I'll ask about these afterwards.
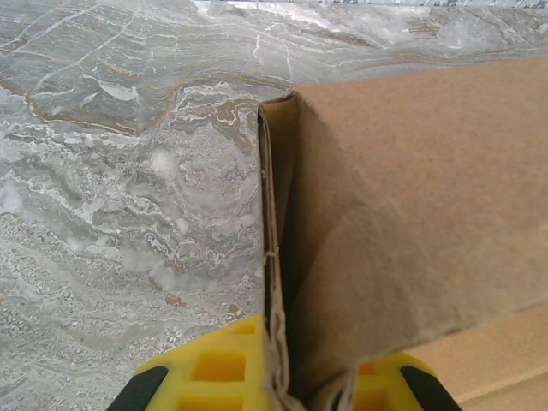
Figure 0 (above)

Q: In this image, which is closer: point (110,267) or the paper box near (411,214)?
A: the paper box near (411,214)
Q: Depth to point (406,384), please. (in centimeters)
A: roughly 5.7 centimetres
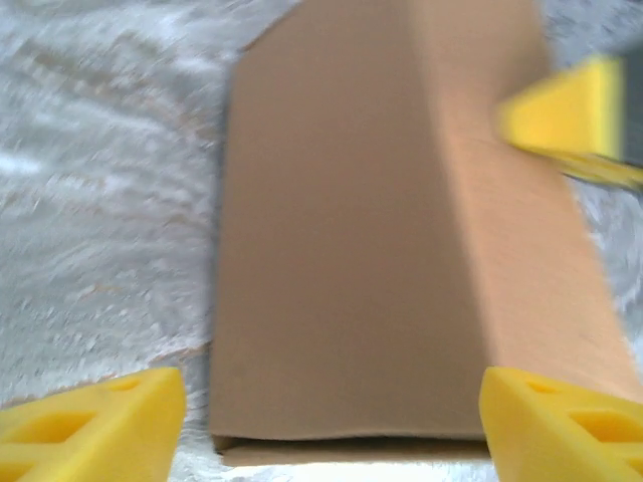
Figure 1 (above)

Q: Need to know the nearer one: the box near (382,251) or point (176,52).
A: the box near (382,251)
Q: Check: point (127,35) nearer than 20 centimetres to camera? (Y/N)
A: N
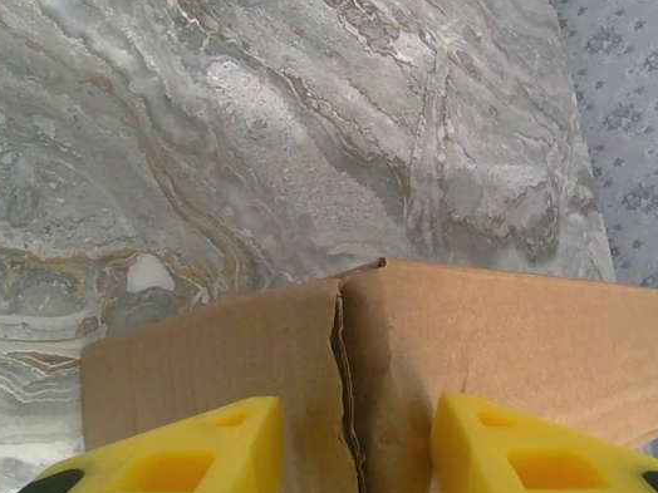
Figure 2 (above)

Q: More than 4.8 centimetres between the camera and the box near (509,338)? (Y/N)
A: Y
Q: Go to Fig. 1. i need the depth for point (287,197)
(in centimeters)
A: roughly 20.6 centimetres
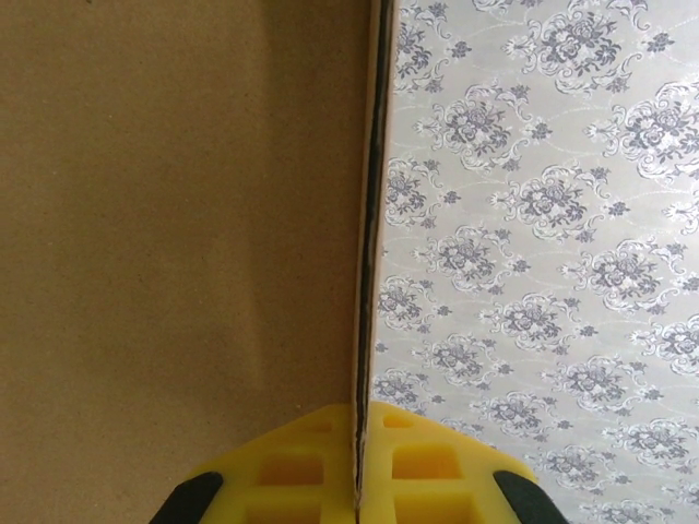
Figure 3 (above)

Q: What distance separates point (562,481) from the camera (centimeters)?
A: roughly 46.6 centimetres
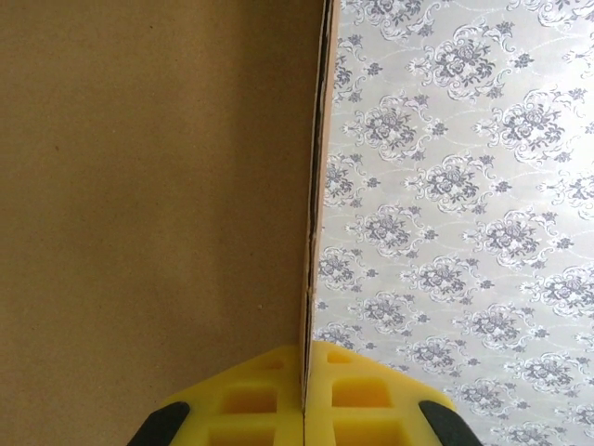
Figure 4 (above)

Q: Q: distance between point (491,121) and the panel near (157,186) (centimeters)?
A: roughly 33.2 centimetres
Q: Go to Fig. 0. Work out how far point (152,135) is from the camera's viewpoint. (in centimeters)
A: roughly 23.2 centimetres
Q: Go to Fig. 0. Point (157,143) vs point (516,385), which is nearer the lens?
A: point (516,385)
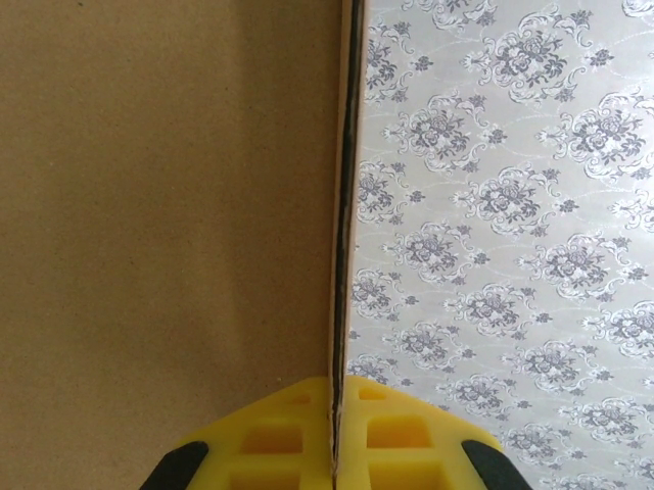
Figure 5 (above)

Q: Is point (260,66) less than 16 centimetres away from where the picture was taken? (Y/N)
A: Y
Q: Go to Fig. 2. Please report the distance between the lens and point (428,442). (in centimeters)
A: roughly 9.3 centimetres
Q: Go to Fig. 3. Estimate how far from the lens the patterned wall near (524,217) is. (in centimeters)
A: roughly 35.9 centimetres
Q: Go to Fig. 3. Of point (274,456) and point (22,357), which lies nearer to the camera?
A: point (274,456)
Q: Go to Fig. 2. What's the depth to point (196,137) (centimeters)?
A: roughly 25.7 centimetres
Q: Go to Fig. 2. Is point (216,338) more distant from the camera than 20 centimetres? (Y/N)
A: N
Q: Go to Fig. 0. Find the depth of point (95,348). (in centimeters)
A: roughly 17.5 centimetres
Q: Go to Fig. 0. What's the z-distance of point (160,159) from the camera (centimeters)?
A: roughly 22.5 centimetres
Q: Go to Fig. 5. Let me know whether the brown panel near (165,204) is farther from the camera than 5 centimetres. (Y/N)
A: Y
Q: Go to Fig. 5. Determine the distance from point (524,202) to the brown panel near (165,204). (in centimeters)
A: roughly 33.1 centimetres
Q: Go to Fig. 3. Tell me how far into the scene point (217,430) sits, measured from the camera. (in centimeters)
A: roughly 12.5 centimetres
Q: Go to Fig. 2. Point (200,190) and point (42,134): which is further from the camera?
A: point (200,190)
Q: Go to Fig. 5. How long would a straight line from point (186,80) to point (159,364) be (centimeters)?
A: roughly 8.1 centimetres
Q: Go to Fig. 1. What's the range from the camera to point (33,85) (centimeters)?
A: roughly 25.5 centimetres
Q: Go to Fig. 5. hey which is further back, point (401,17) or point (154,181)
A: point (401,17)
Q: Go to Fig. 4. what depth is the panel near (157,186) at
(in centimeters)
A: roughly 12.0 centimetres
